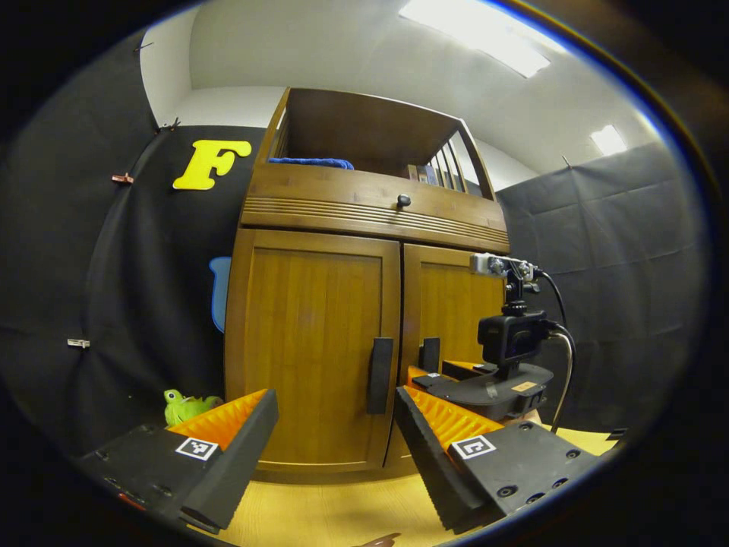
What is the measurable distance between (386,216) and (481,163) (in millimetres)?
407

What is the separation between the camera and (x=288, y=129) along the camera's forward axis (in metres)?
0.677

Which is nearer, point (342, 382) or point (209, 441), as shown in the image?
point (209, 441)

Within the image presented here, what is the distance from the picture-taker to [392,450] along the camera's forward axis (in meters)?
0.341

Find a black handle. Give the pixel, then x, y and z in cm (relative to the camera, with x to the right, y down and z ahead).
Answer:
(380, 374), at (2.7, 16.9, 33.0)

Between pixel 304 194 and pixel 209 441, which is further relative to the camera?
pixel 304 194

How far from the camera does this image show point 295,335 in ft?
1.129

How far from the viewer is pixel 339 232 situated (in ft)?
1.328

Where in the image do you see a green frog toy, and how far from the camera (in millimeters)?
[187, 405], 327 millimeters

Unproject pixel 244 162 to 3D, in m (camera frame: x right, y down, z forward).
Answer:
(-0.478, -0.529, 0.813)

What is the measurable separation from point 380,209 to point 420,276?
6.17 inches

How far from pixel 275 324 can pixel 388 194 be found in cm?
33.8

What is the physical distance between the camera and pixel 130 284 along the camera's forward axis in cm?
54.2

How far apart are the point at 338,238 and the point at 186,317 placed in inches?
24.67

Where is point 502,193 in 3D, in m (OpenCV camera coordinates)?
(0.888, -0.568, 1.286)

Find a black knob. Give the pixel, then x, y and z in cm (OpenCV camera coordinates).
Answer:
(404, 200), at (7.6, -15.1, 42.6)

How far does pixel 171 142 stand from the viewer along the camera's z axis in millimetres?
685

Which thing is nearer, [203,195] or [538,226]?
[203,195]

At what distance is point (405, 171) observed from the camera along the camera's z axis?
81.8 cm

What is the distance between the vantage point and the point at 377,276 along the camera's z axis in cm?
40.0

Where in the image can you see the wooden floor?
(335, 509)

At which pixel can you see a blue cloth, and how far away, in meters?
[317, 162], 0.470 meters
